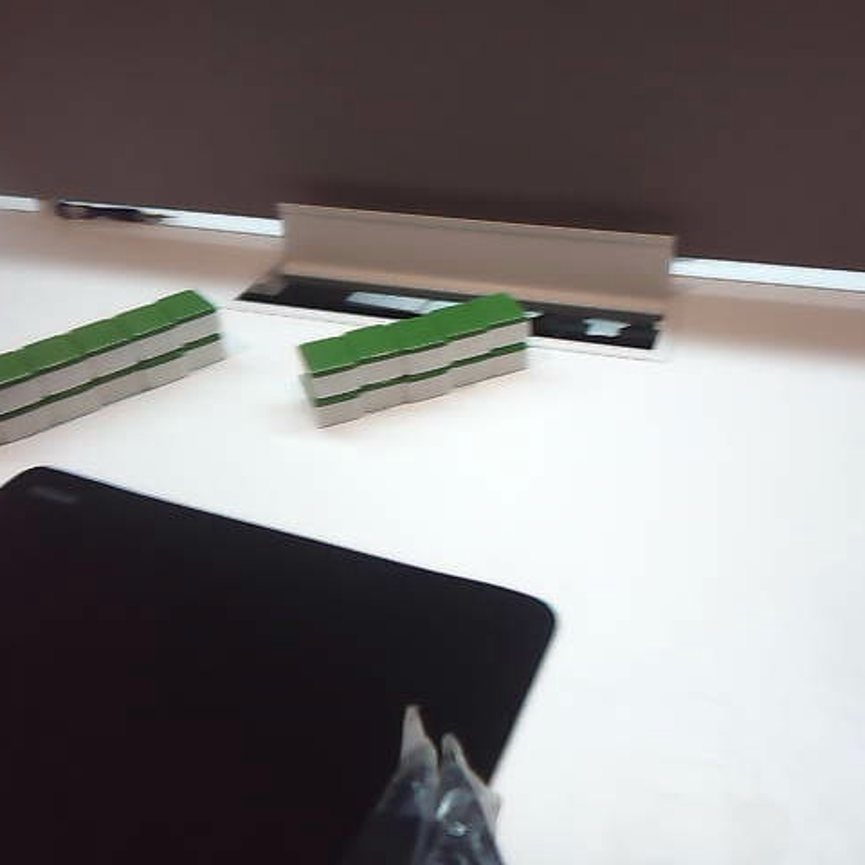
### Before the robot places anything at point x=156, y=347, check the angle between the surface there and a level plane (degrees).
89°

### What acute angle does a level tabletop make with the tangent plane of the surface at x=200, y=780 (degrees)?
1°

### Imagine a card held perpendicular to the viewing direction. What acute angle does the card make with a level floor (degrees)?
54°

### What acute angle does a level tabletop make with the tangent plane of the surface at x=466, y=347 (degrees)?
89°

